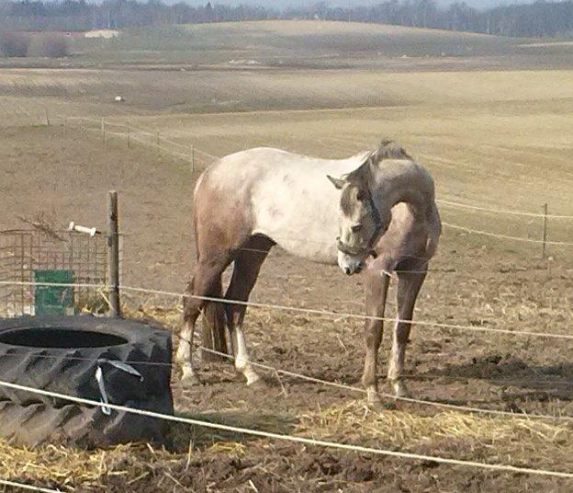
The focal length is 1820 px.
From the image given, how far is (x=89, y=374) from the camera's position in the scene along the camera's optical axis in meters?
10.6

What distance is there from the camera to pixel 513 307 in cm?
1953

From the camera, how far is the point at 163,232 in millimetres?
28475

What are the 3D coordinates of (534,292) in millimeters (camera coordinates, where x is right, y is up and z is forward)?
(2895, -530, 21254)

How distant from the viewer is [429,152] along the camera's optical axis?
5275 cm

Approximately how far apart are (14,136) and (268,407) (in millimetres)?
42189

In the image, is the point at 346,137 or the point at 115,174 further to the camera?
the point at 346,137

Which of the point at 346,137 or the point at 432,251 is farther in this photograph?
the point at 346,137

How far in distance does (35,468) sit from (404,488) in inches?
80.5

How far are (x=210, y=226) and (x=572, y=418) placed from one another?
388cm

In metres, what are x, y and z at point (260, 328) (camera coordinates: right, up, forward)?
(-0.25, -0.80, 17.64)

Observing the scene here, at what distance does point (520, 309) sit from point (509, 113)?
60.0 meters

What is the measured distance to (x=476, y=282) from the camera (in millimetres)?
21989

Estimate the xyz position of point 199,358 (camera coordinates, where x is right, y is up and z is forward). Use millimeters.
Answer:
(-747, -960, 15696)

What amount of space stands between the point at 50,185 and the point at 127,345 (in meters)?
26.8

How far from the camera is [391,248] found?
13671 mm

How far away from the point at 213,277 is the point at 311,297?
5138 mm

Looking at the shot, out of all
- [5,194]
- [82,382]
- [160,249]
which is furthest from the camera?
[5,194]

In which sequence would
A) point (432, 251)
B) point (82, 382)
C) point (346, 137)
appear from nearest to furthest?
point (82, 382) < point (432, 251) < point (346, 137)

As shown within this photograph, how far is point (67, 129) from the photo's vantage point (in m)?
58.8

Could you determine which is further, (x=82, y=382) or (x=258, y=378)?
(x=258, y=378)

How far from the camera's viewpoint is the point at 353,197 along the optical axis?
13.0 metres

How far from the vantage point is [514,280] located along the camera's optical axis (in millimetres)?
22592
